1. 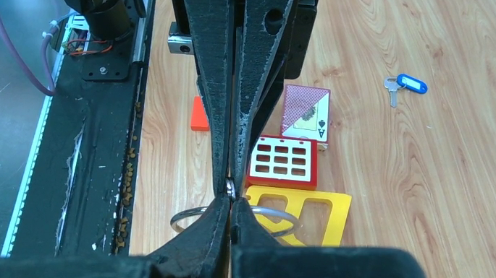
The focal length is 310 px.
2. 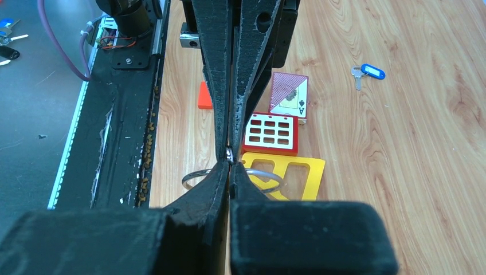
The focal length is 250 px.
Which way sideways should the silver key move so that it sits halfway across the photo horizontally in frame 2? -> left
